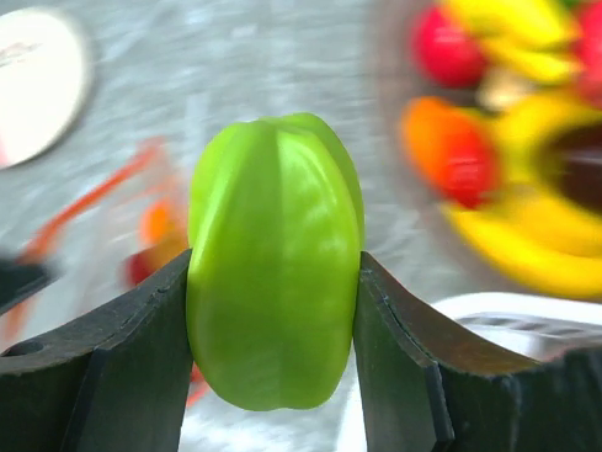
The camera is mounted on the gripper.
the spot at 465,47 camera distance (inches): 15.4
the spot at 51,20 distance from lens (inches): 23.1
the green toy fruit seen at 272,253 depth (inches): 5.0
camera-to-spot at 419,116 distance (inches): 14.7
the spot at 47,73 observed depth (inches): 22.6
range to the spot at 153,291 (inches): 4.2
